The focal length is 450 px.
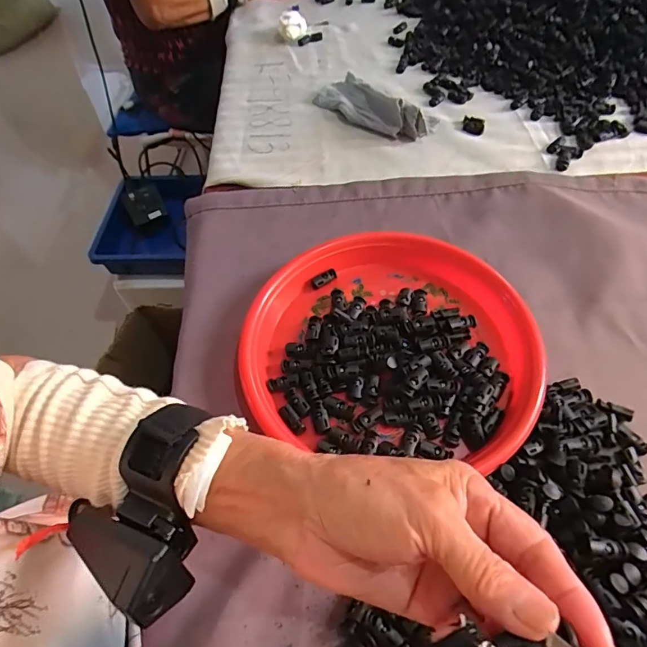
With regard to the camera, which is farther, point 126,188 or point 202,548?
point 126,188

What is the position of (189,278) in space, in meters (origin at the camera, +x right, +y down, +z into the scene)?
(-0.147, -0.050, 0.494)

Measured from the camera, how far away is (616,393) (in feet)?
1.26

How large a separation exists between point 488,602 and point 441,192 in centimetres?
45.2

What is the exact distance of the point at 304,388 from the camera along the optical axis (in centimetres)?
39.1

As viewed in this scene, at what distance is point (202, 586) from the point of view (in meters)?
0.32

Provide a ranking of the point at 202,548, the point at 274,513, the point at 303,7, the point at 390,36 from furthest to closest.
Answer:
the point at 303,7, the point at 390,36, the point at 202,548, the point at 274,513

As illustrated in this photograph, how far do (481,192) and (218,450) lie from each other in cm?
43.7

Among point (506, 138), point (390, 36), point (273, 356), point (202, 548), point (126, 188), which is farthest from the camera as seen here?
point (126, 188)

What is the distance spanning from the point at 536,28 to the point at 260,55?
1.409 ft

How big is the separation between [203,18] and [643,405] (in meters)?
0.95

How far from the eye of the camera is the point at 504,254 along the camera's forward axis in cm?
48.1

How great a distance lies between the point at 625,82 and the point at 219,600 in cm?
78.3

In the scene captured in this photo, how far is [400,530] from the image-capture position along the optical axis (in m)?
0.17

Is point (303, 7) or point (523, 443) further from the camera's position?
point (303, 7)

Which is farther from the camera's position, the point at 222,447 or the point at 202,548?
the point at 202,548

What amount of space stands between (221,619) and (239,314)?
0.26m

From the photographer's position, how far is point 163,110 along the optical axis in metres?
1.00

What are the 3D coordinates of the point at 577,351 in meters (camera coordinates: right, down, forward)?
(0.230, 0.026, 0.407)

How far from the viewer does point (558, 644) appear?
151 mm

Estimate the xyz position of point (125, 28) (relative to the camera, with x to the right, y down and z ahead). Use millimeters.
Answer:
(-421, -628, 950)

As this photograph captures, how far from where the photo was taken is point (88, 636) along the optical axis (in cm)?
28.2

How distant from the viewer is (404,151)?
1.911 ft
